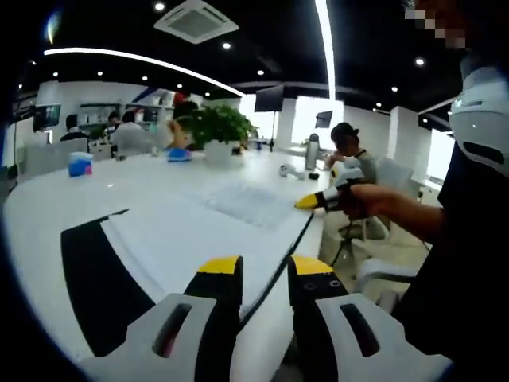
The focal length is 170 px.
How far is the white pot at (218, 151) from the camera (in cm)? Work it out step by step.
Real span ≈ 13.6 cm
Edges: (204, 152), (231, 154)
Span in pixels = sqrt((231 - 204)^2 + (154 - 152)^2) = 27 px
Depth = focal length * real span / span in pixels = 170 * 13.6 / 27 = 85.6 cm
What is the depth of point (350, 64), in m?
2.696
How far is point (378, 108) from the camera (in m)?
4.270
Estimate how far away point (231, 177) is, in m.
0.615
